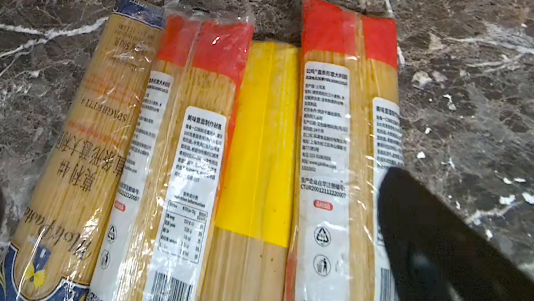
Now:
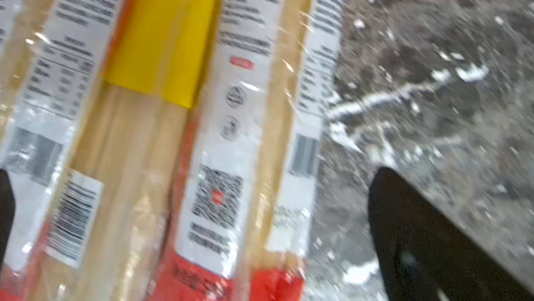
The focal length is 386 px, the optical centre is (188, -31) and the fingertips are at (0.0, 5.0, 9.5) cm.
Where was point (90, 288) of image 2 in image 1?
out of view
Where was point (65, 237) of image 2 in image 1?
out of view
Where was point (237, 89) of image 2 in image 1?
[323, 229]
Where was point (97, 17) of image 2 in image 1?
[205, 174]
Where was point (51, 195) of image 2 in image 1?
out of view
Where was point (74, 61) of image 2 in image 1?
[192, 212]
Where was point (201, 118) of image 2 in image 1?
[297, 257]
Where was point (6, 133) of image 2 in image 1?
[148, 277]
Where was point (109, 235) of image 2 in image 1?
out of view
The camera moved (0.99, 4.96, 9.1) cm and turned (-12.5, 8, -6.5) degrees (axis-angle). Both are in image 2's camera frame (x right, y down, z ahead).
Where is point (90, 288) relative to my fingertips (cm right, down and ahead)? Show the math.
In image 1: out of view, so can't triangulate
Depth ≈ 18.9 cm
Right of the camera ≈ -4.8 cm
Down from the camera ≈ 14.6 cm
From the fingertips = (right, down, depth) - fingertips = (-4.8, 14.6, 18.9) - (0.0, 5.0, 9.5) = (-4.8, 9.6, 9.4) cm
Between the fingers? no
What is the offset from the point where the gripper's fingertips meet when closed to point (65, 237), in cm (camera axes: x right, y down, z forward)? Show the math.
In image 1: out of view, so can't triangulate
Depth ≈ 19.8 cm
Right of the camera ≈ -6.3 cm
Down from the camera ≈ 12.9 cm
From the fingertips = (right, down, depth) - fingertips = (-6.3, 12.9, 19.8) - (0.0, 5.0, 9.5) = (-6.3, 7.9, 10.3) cm
Between the fingers? no
